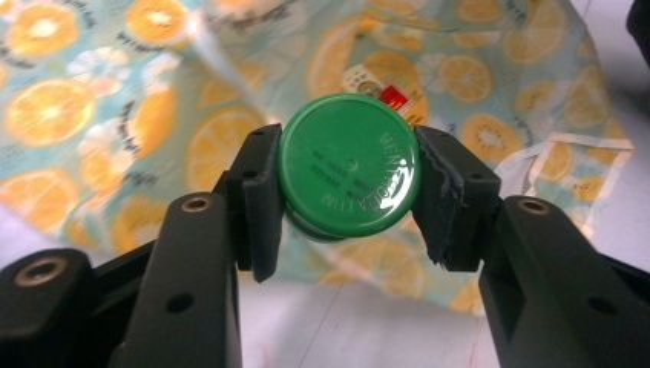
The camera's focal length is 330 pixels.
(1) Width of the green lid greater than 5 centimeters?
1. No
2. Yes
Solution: 1.
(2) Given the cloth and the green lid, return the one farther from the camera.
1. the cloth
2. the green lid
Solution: 1.
